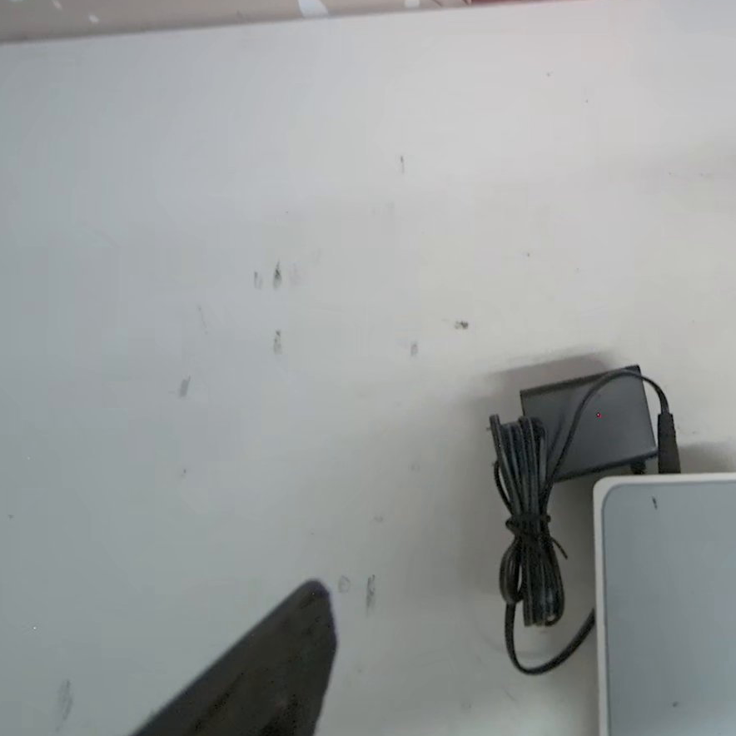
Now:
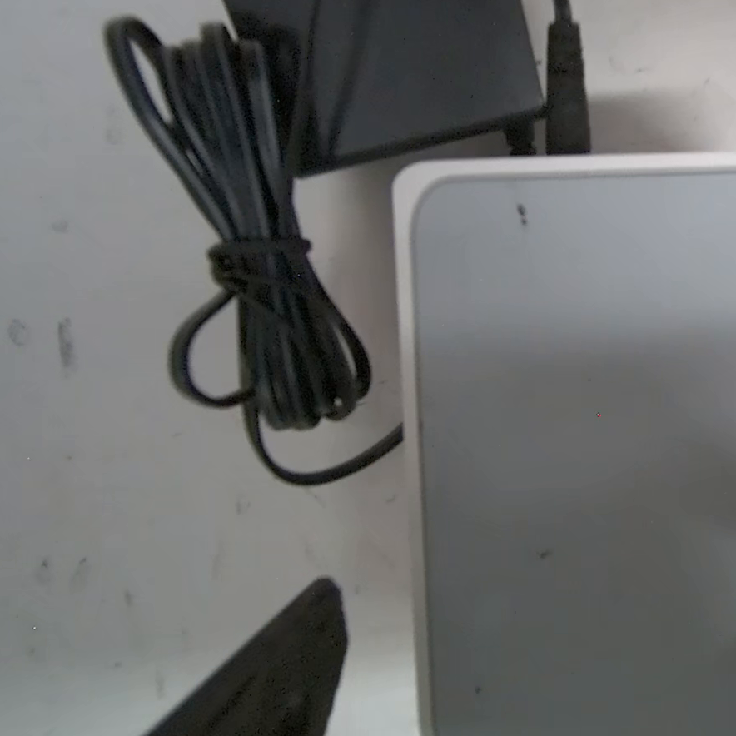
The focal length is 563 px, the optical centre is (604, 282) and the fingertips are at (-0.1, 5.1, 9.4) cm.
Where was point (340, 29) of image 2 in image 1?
[570, 417]
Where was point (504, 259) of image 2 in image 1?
[647, 525]
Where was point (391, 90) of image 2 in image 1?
[589, 444]
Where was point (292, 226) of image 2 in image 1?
[546, 508]
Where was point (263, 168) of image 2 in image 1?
[540, 479]
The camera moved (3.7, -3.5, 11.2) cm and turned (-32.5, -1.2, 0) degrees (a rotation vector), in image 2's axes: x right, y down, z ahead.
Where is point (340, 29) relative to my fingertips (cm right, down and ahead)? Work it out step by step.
Same point in image 1: (570, 417)
Lens distortion: small
Without the rotation = (570, 417) rotated by (32.5, 1.2, 0) degrees = (581, 88)
Disparity in x = 581 - 340 = 241 px
Pixels from centre = 581 - 604 = -23 px
Depth = (focal length * move right - pixels from centre * move ahead) / disparity = (563 * 3.7 - (-23) * 11.2) / 241 = (2083.1 - (-257.6)) / 241 = 2340.7 / 241 = 9.7 cm
Right of the camera: about -4.6 cm
Down from the camera: about -4.1 cm
From the fingertips = (right, down, depth) - fingertips = (-4.6, -4.1, 9.7) - (-0.1, 5.1, 9.4) = (-4.5, -9.2, 0.3) cm
If I closed now, would that point be between the fingertips? no
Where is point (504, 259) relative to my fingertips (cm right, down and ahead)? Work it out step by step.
Same point in image 1: (647, 525)
Lens distortion: small
Without the rotation = (647, 525) rotated by (32.5, 1.2, 0) degrees = (656, 191)
Disparity in x = 656 - 504 = 152 px
Pixels from centre = 656 - 604 = 52 px
Depth = (focal length * move right - pixels from centre * move ahead) / disparity = (563 * 3.7 - 52 * 11.2) / 152 = (2083.1 - 582.4) / 152 = 1500.7 / 152 = 9.9 cm
Right of the camera = (x - centre x) * depth / focal length = (504 - 604) * 9.9 / 563 = -1.8 cm
Down from the camera = (y - centre y) * depth / focal length = (259 - 282) * 9.9 / 563 = -0.4 cm
From the fingertips = (right, down, depth) - fingertips = (-1.8, -0.4, 9.9) - (-0.1, 5.1, 9.4) = (-1.7, -5.5, 0.5) cm
If I closed now, would that point be between the fingertips? no
